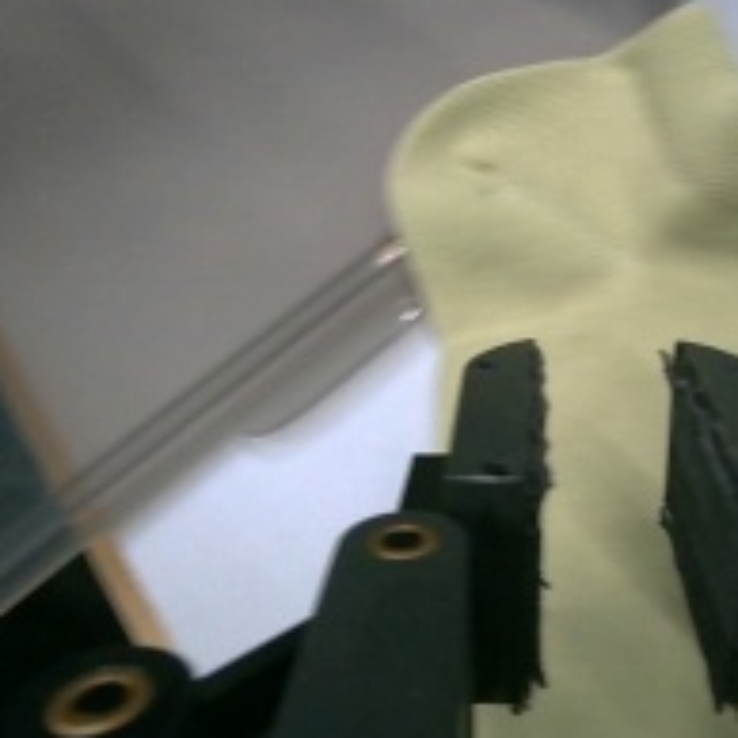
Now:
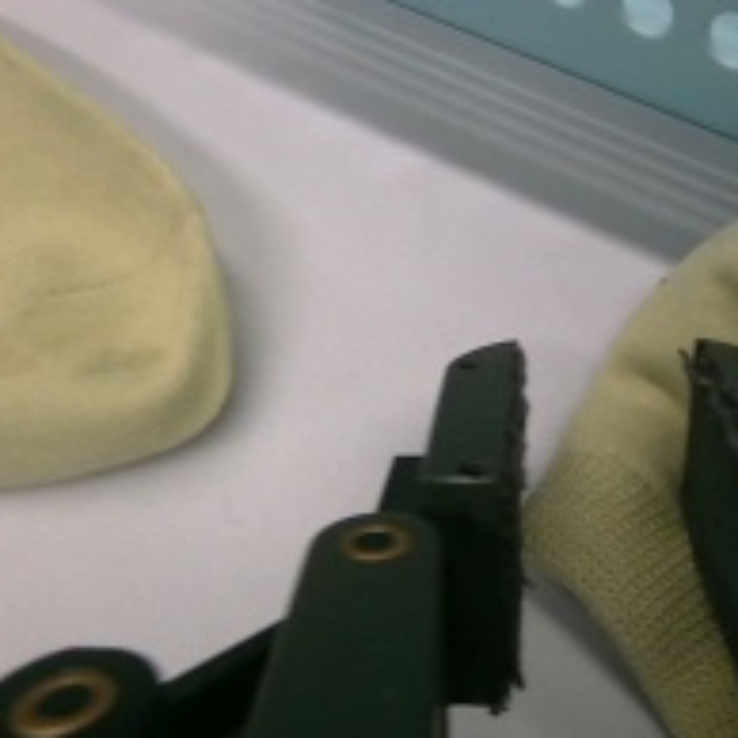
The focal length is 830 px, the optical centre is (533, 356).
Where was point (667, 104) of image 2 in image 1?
out of view
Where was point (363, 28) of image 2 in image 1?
out of view
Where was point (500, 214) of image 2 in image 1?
out of view
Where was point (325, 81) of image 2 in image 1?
out of view
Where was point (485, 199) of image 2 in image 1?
out of view
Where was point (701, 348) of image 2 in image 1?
on the gripper
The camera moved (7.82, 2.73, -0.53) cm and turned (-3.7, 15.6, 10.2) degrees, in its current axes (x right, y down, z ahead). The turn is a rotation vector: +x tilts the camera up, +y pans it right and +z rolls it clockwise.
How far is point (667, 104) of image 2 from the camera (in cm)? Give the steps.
Same point in image 1: out of view, so can't triangulate
Depth ≈ 14.1 cm
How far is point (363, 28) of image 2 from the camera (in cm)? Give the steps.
Same point in image 1: out of view, so can't triangulate
Depth ≈ 16.0 cm
